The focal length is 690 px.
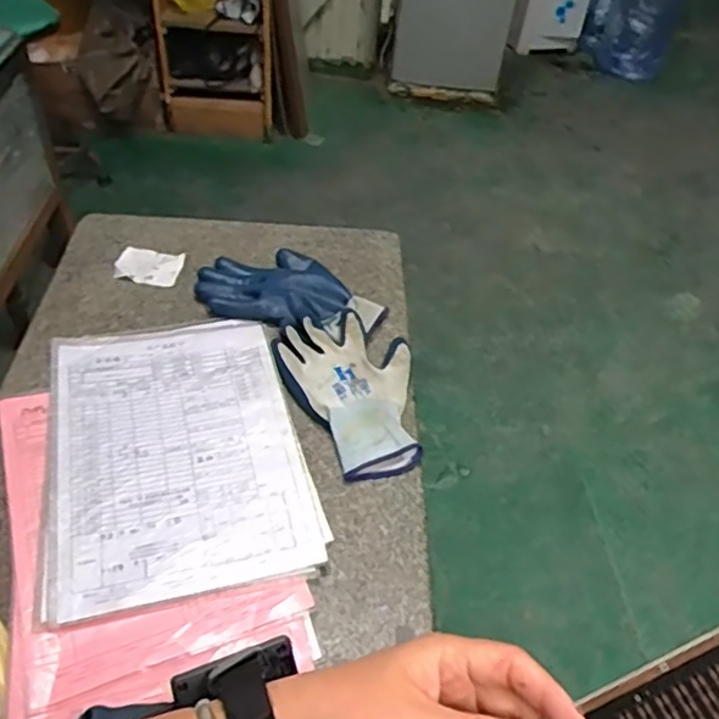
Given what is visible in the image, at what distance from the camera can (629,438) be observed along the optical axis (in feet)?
4.513

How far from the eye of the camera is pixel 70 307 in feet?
2.471

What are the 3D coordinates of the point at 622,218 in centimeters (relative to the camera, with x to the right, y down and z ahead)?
(73.7, -39.5, 192.8)

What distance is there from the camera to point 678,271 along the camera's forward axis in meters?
1.806

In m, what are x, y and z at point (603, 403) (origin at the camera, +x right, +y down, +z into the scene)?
(0.512, 0.093, 1.439)

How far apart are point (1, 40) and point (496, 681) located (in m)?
0.663

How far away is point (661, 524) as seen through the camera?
3.979ft

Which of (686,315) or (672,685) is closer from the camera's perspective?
(672,685)

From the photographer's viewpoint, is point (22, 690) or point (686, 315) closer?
point (22, 690)

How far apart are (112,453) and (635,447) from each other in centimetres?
107.2

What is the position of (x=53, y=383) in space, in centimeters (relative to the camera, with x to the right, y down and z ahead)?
(-30.0, 2.3, 67.3)

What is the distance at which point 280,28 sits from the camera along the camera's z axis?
5.997 ft

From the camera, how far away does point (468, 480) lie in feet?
4.163

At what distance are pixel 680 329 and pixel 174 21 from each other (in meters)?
1.454

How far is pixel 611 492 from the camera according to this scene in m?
1.278

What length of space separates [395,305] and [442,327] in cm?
76.0

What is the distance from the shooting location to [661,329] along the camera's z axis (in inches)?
64.51

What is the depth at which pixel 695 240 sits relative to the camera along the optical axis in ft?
6.177

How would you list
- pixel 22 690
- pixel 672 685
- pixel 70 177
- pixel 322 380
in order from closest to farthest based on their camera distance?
1. pixel 672 685
2. pixel 22 690
3. pixel 322 380
4. pixel 70 177

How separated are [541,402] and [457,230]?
0.624m

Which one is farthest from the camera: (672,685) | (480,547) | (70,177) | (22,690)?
(70,177)

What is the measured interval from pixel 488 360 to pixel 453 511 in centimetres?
39.3

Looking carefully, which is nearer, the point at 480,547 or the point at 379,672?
the point at 379,672
